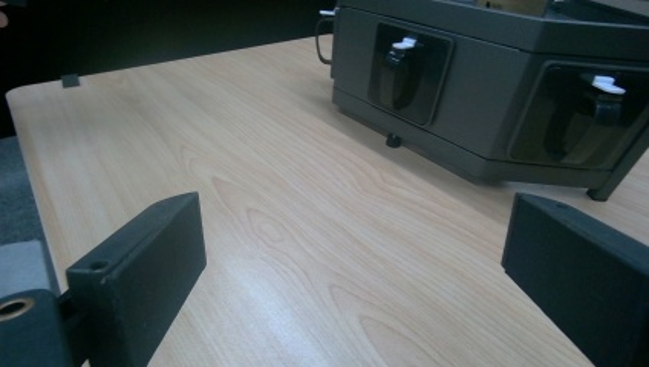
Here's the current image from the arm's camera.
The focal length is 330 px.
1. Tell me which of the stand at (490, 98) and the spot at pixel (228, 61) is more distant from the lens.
It's the spot at pixel (228, 61).
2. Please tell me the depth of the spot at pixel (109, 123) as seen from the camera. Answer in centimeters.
It's roughly 44.7 cm from the lens.
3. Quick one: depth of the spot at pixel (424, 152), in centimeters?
41.5 cm, roughly.
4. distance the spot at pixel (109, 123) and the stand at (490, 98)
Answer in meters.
0.466 m
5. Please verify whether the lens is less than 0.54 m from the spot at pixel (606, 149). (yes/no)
Yes
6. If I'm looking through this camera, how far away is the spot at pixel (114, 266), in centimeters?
It's roughly 6.0 cm from the lens.
